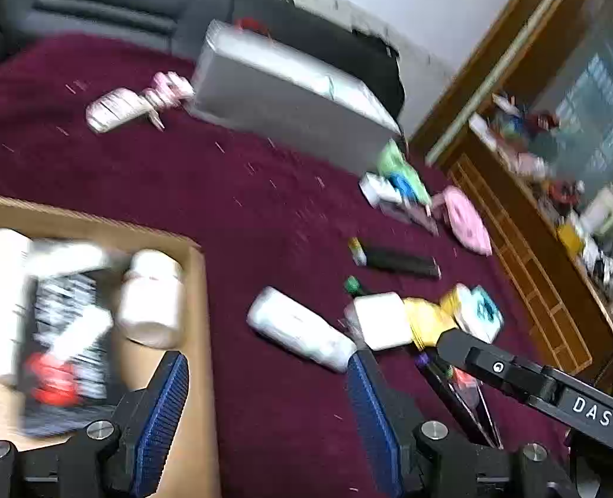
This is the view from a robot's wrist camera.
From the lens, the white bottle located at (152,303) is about 0.20 metres away.
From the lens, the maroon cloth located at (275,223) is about 0.37 metres away.
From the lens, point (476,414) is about 0.32 metres away.
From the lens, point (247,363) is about 0.25 metres away.
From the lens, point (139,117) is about 0.37 metres away.
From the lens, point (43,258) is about 0.18 metres away.
